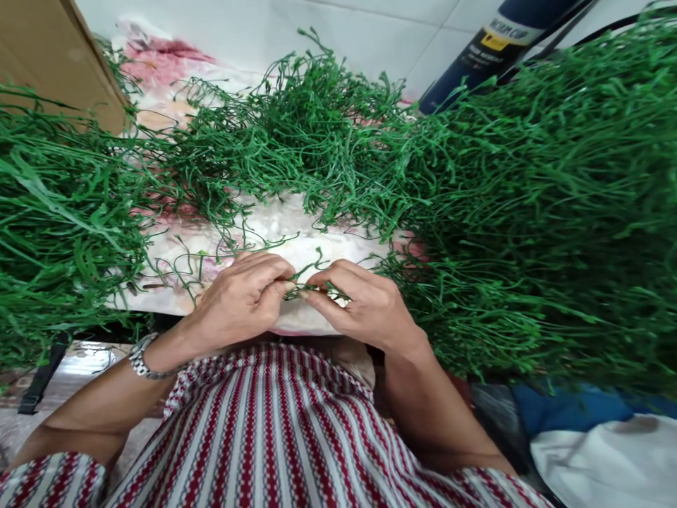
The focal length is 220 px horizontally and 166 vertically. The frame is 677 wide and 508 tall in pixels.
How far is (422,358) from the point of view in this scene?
0.742 feet

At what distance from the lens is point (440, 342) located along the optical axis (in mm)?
311

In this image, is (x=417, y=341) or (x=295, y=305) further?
(x=295, y=305)

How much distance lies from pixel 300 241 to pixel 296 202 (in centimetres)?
8.1

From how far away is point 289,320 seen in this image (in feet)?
0.871

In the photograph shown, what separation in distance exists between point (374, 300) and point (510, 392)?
93.9cm

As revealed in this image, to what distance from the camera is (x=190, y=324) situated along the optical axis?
0.502 feet

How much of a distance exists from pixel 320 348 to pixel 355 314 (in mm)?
291

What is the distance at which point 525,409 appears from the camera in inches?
31.78

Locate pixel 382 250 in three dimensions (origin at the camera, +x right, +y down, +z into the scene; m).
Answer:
(0.057, -0.007, 0.347)

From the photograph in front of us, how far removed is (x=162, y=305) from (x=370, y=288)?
0.752ft

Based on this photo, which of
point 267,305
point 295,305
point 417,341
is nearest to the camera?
point 267,305

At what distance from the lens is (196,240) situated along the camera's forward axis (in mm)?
254

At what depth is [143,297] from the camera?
0.679 ft

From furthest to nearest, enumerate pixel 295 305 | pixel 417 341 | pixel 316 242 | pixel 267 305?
pixel 316 242 → pixel 295 305 → pixel 417 341 → pixel 267 305

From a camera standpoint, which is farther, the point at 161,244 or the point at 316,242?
the point at 316,242

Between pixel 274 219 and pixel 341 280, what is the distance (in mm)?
172

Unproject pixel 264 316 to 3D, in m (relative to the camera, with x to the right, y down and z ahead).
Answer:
(-0.053, 0.060, 0.155)

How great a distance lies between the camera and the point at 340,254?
12.95 inches

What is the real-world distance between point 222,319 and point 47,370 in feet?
1.901

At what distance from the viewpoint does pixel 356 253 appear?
0.336 m

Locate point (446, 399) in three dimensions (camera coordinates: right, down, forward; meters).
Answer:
(0.095, 0.180, 0.251)
